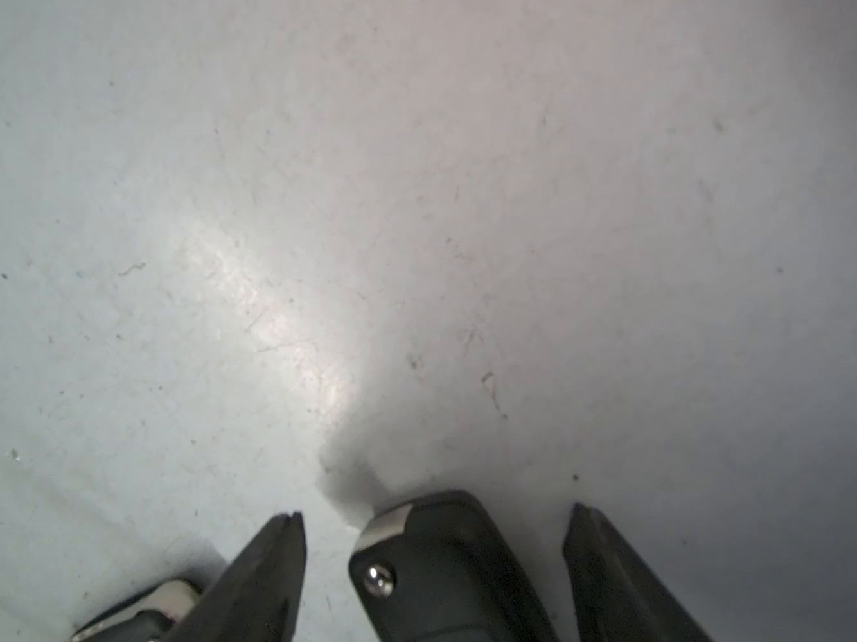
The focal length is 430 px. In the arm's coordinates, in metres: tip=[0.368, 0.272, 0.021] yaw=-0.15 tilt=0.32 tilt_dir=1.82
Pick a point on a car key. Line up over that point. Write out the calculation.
Car key: pixel (432, 572)
Spot straight below the gripper: (433, 537)
Offset right in the image ≈ 0.000 m
Offset up in the image ≈ -0.003 m
Image right, in the arm's axes = (cos(yaw), sin(yaw)) = (cos(-0.15), sin(-0.15)) = (0.989, -0.149)
Image up, in the arm's axes = (-sin(yaw), cos(yaw)) = (0.149, 0.989)
Move = offset right × image right + offset up × image up = 0.000 × (0.989, -0.149) + (-0.003) × (0.149, 0.989) = (0.000, -0.003) m
Goal = tip + move = (0.368, 0.272) + (0.000, -0.003) = (0.368, 0.269) m
Distance to move = √(0.000² + (-0.003)²) = 0.003 m
Lined up before moving (within 0.02 m)? 0.003 < 0.02, so yes
